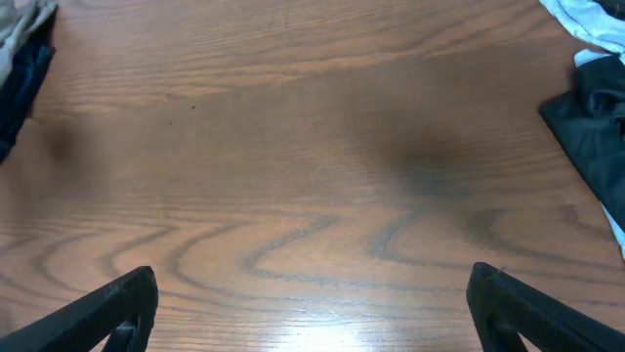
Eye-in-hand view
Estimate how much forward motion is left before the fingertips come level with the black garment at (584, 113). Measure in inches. About 8.4 inches along the axis.
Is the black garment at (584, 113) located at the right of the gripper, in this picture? yes
